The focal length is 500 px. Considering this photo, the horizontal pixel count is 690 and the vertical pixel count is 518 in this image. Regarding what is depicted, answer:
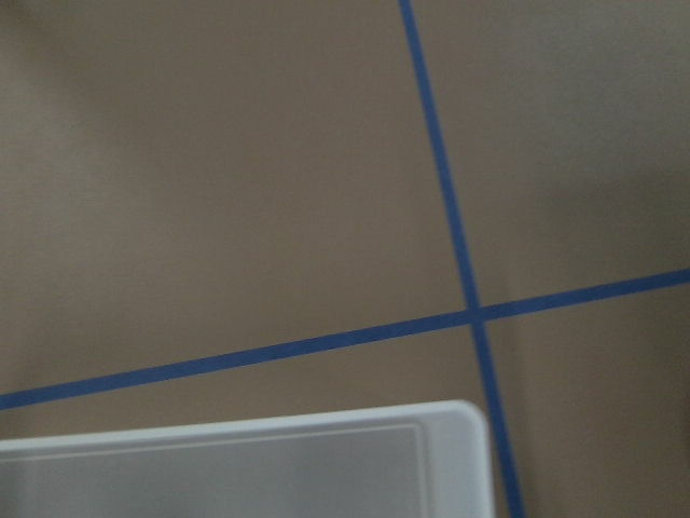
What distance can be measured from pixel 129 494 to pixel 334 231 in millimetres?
218

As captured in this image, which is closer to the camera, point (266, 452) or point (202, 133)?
point (266, 452)

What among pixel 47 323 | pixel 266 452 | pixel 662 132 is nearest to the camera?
pixel 266 452

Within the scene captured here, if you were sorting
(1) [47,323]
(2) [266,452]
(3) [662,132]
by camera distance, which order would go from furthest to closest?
(3) [662,132]
(1) [47,323]
(2) [266,452]

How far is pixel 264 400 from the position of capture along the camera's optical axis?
0.332m

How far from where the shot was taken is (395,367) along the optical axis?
0.336m

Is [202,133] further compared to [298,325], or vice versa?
[202,133]

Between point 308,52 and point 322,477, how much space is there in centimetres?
31.6

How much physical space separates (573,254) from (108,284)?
1.083 feet

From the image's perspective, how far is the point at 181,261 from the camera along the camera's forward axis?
358 mm

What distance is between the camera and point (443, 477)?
0.318m

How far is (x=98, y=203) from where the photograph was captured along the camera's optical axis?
0.371m

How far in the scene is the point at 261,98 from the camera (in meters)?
0.391

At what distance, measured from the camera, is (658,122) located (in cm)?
38.2

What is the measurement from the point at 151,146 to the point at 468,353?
0.279 m

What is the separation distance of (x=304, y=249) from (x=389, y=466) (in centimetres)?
15.6

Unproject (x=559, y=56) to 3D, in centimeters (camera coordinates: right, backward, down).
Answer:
(17.0, -39.8, -16.3)

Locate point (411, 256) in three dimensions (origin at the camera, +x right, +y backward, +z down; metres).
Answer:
(0.047, -0.357, -0.004)

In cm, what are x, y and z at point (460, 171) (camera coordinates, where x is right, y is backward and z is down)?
(8.6, -37.4, -6.8)

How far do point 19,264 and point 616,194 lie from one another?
0.436m

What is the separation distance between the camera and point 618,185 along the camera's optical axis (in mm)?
369

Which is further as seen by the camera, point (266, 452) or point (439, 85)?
point (439, 85)

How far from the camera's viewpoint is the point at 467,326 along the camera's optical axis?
0.343 metres
